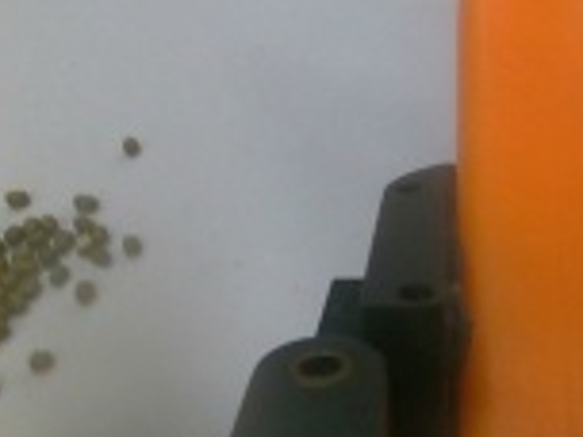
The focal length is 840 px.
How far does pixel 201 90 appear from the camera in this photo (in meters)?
0.241

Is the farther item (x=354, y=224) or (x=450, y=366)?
(x=354, y=224)

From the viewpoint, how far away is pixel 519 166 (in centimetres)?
7.7

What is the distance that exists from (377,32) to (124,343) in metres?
0.114

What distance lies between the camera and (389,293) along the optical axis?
0.078 meters

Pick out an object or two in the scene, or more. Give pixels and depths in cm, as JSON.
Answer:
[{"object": "brush handle", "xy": [542, 13], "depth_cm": 8.5}]

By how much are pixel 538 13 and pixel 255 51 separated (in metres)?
0.168

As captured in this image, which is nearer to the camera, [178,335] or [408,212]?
[408,212]

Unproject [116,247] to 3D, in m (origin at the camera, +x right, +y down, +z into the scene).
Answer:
(-0.040, 0.007, 0.211)

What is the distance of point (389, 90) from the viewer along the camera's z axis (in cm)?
22.9

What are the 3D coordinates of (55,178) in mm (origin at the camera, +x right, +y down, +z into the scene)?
(-58, -11, 228)

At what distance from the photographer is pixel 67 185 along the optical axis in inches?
8.89

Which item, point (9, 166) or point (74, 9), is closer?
point (9, 166)

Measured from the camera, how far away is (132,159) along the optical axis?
22.8 cm

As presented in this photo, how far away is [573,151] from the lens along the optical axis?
77mm

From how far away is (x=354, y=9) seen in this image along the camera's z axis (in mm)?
252
